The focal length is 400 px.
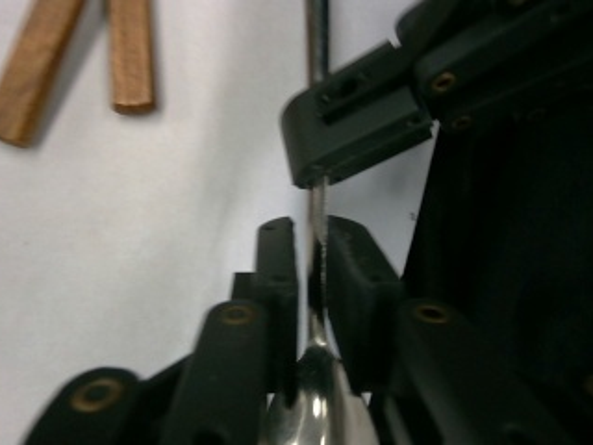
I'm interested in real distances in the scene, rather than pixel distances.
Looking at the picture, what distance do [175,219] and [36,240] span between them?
0.168 ft

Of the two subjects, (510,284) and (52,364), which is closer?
(52,364)

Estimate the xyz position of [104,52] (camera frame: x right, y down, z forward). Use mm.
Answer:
(-74, -65, 150)

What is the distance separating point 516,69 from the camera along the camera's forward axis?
0.101 meters

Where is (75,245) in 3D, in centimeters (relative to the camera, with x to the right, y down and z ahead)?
(-8.3, 0.9, 14.6)

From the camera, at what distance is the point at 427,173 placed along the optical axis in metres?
0.170

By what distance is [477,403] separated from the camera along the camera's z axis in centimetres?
5.2

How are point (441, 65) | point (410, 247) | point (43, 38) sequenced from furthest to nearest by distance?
point (410, 247), point (43, 38), point (441, 65)

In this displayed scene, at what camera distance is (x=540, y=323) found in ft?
0.573

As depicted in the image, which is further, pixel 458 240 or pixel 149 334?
pixel 458 240

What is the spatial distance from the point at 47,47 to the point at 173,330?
0.364 ft

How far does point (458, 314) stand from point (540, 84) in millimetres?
66

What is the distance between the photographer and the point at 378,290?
0.251 ft

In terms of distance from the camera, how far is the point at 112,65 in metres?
0.142

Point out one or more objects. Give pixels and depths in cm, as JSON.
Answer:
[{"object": "metal spoon", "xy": [314, 405], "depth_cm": 9.0}]

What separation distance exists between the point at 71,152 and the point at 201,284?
0.070 meters

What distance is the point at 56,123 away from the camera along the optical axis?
0.147 m

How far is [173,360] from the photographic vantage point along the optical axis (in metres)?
0.151
